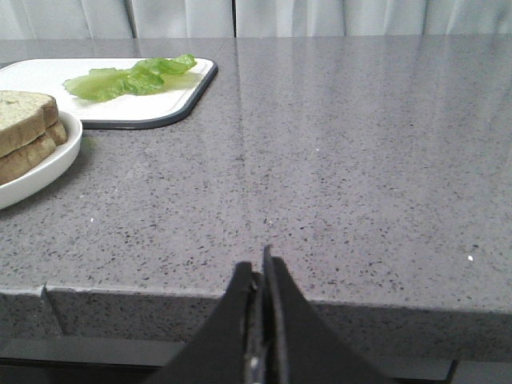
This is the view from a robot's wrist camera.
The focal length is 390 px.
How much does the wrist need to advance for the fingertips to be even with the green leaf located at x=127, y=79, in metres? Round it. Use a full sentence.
Projected onto the approach axis, the distance from the fingertips to the green leaf located at x=127, y=79 comes to 0.37 m.
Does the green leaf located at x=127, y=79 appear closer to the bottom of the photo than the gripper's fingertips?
No.
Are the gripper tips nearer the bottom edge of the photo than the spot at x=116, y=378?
No.
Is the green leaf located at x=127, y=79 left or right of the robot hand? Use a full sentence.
With respect to the fingers, the green leaf located at x=127, y=79 is located on the left.
